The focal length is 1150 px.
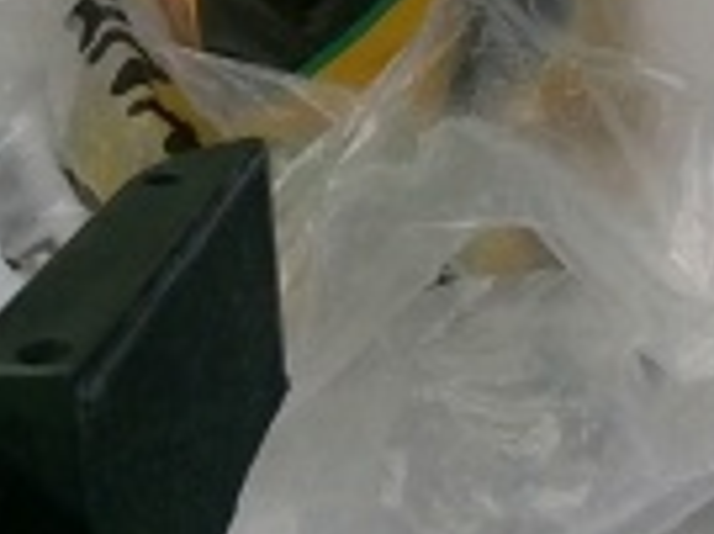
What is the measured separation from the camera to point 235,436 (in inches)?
3.62

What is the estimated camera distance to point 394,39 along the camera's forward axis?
0.17 m

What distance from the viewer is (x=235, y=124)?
18.4cm

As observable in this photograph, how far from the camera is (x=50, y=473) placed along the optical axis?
0.228 feet

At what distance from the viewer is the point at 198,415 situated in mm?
84

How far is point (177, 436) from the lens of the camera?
81 millimetres
